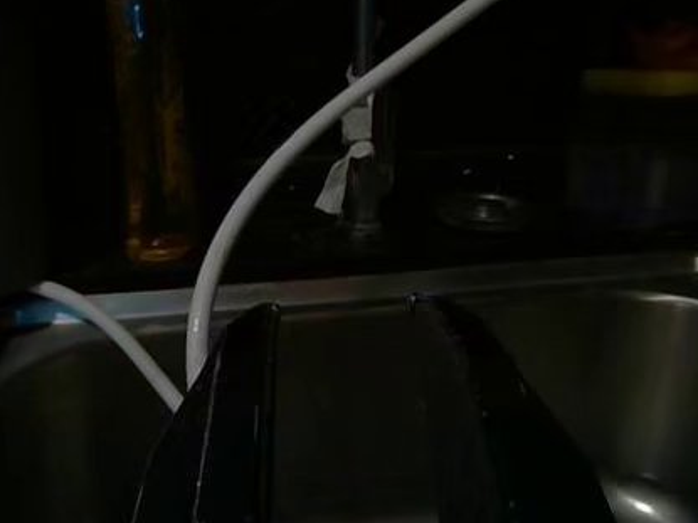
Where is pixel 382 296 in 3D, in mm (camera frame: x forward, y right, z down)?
(492, 23, 25)

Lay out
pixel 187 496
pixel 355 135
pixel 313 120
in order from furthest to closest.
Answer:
pixel 355 135
pixel 313 120
pixel 187 496

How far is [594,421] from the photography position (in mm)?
532

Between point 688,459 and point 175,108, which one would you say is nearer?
point 175,108

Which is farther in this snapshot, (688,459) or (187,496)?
(688,459)

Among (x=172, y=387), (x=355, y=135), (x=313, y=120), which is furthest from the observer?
(x=355, y=135)

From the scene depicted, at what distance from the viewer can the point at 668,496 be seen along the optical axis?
0.523 metres

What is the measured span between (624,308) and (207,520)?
492 mm

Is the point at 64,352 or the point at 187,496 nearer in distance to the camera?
the point at 187,496

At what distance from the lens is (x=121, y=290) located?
457 millimetres

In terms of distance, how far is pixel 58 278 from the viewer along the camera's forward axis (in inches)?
17.62

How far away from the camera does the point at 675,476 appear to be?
1.697 ft

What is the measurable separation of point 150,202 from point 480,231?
0.251 metres

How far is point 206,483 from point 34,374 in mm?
381

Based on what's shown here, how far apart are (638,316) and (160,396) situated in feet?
1.118

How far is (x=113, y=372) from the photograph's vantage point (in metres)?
0.432

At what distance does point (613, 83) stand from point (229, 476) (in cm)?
53.8

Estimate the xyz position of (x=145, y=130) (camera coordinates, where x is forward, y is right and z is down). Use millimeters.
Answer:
(445, -138, -89)

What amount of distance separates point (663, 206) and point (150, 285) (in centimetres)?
39.9

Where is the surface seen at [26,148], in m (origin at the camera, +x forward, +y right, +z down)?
(0.401, -0.201, -0.070)

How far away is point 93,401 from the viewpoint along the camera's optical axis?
0.423m

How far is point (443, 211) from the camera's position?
1.801 ft

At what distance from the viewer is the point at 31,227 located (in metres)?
0.418
